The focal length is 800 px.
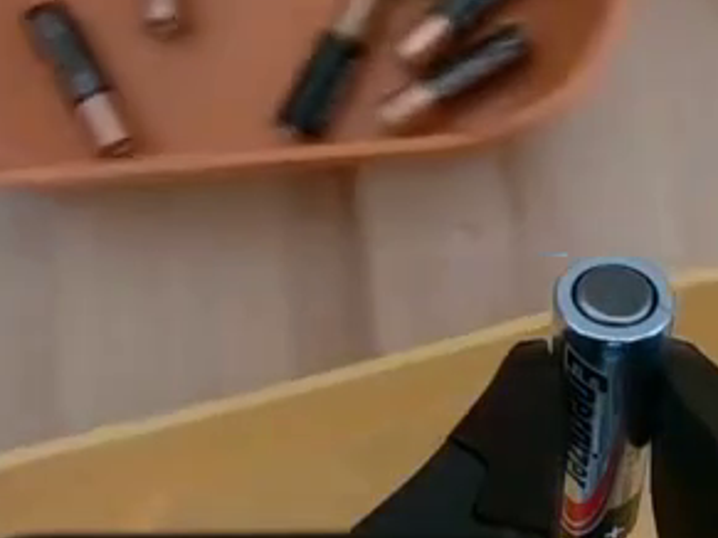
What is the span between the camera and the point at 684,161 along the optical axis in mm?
227

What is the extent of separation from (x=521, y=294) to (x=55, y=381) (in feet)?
0.443

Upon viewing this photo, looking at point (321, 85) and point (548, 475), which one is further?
point (321, 85)

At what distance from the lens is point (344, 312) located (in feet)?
0.789

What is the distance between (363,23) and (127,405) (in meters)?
0.129

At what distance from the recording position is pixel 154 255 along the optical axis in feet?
0.827

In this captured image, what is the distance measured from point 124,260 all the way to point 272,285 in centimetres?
4.4

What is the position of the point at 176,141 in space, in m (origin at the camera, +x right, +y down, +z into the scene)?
(-0.051, -0.037, 0.249)

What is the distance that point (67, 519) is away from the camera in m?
0.191

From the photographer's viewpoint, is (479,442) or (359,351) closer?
(479,442)

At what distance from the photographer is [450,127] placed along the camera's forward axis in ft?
0.779

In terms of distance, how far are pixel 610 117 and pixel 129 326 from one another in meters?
0.154

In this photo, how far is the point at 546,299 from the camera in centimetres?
23.1

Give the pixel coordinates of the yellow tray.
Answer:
(233, 462)

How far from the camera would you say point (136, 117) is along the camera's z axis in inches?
9.95

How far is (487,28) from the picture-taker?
239 millimetres

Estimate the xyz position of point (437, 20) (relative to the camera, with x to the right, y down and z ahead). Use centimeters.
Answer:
(2.3, -7.3, 23.4)
